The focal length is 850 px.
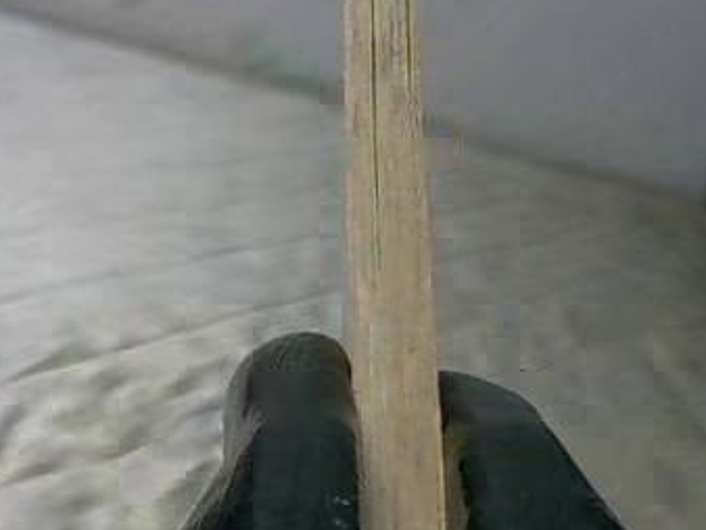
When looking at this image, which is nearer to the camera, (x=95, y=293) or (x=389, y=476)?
(x=389, y=476)

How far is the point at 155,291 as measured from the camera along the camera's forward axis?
770 mm

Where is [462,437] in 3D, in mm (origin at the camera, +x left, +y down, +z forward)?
(-10, 16, 77)

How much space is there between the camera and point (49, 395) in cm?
60.9

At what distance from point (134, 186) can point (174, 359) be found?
0.30 meters

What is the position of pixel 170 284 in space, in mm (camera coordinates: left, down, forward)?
(170, 19, 787)

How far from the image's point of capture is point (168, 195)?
0.94 meters

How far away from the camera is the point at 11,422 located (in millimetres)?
576

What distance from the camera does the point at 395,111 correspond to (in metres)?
0.10

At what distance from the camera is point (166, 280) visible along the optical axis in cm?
79.0

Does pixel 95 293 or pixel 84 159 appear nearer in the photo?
pixel 95 293

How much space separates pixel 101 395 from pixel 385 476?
59.0 centimetres

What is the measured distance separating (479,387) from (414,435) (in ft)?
0.04

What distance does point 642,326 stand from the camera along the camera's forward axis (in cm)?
101.3

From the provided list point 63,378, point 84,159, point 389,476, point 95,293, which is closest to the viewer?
point 389,476

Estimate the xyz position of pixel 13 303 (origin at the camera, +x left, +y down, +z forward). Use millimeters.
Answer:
(280, 32, 692)

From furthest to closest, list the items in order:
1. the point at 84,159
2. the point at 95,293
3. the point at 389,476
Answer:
the point at 84,159, the point at 95,293, the point at 389,476

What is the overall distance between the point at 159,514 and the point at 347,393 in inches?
19.75

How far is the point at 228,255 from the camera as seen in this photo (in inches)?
34.08

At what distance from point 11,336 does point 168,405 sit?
13.7 centimetres

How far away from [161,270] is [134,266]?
0.03 metres

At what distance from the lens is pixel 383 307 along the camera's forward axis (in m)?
0.08
